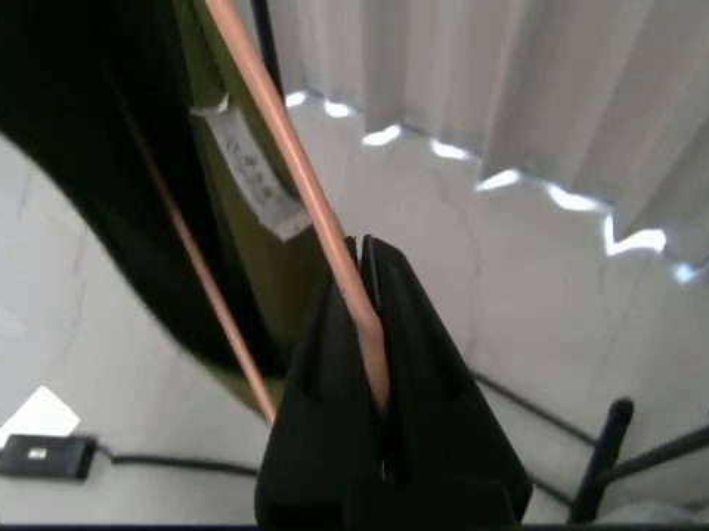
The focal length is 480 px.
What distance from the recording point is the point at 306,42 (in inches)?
61.47

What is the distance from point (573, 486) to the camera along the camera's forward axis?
102.2 centimetres

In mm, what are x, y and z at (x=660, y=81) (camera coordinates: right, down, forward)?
(653, -393, 1055)

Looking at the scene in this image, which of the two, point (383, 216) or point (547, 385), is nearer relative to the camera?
point (547, 385)

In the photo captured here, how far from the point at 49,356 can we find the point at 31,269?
0.338 m

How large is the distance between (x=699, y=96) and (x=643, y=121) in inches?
5.92

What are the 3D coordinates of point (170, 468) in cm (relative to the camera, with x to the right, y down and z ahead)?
(-42.5, 47.0, 106.9)

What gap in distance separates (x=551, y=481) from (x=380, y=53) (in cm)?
117.3

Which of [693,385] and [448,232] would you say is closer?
[693,385]

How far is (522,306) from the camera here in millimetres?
1254

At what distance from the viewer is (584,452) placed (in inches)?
41.52

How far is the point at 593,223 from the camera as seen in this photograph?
1.379m

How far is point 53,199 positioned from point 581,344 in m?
1.683

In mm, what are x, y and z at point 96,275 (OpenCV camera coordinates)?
(-774, 29, 1377)

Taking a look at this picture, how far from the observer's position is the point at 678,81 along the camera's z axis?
103.6 centimetres

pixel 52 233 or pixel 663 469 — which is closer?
pixel 663 469

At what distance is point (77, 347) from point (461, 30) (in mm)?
1312

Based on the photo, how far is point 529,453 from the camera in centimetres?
105.7

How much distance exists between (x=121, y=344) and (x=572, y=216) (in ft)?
4.285

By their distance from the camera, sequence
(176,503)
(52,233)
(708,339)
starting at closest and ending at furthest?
(176,503) → (708,339) → (52,233)

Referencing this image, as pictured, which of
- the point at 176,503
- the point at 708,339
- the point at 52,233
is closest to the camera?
the point at 176,503

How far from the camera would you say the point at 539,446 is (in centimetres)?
107.0

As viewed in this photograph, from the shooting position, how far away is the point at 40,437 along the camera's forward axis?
1.075 m
